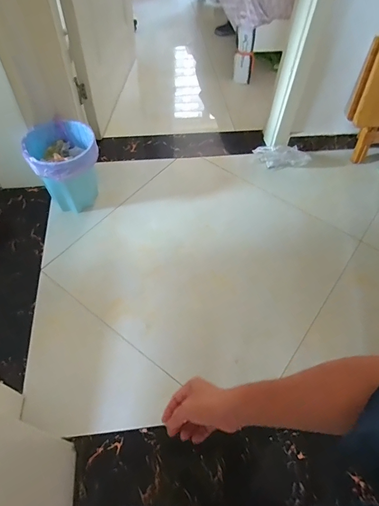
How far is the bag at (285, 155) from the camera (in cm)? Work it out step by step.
Opposite edges: (255, 157), (310, 156)
Actual size ≈ 23.0 cm
Apparent size = √((310 − 255)² + (157 − 156)²) = 55 px
Focal length ≈ 340 px
Distance from the camera = focal length × actual size / apparent size = 340 × 23.0 / 55 = 142.2 cm
